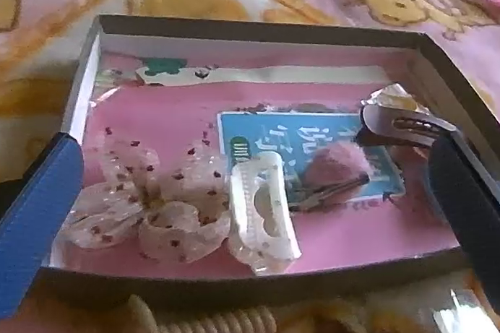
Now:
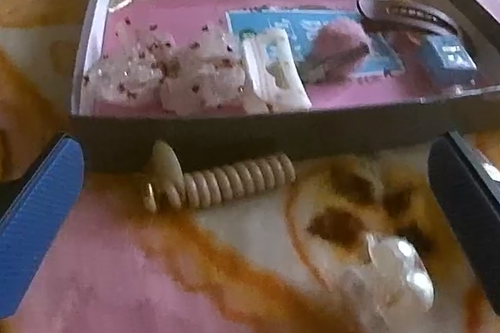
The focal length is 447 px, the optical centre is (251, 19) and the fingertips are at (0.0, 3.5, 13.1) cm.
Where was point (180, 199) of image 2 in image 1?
out of view
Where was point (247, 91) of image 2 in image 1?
[232, 240]
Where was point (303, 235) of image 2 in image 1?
out of view
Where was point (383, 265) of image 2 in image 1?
out of view
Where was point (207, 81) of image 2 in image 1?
[187, 238]
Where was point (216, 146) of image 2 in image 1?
[194, 300]
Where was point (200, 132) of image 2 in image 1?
[177, 290]
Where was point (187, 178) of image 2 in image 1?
[162, 331]
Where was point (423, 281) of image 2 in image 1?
out of view
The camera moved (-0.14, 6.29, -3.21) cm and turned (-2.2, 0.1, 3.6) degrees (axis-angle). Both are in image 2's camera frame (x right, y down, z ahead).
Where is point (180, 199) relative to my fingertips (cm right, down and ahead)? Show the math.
Match in image 1: out of view, so can't triangulate
Depth by eye ≈ 19.6 cm
Right of the camera ≈ -3.4 cm
Down from the camera ≈ 8.5 cm
Offset = (right, down, depth) - fingertips = (-3.4, 8.5, 19.6) - (0.0, 3.5, 13.1) = (-3.4, 5.0, 6.5) cm
Is that point where the fingertips would close? no
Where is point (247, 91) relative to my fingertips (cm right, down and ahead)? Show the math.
Match in image 1: (232, 240)
Lens distortion: too large to triangulate
Depth by eye ≈ 23.6 cm
Right of the camera = (x - centre x) * depth / focal length = (247 - 251) * 23.6 / 447 = -0.2 cm
Down from the camera = (y - centre y) * depth / focal length = (91 - 19) * 23.6 / 447 = 3.8 cm
Offset = (right, down, depth) - fingertips = (-0.2, 3.8, 23.6) - (0.0, 3.5, 13.1) = (-0.2, 0.3, 10.5) cm
Is that point where the fingertips would close? no
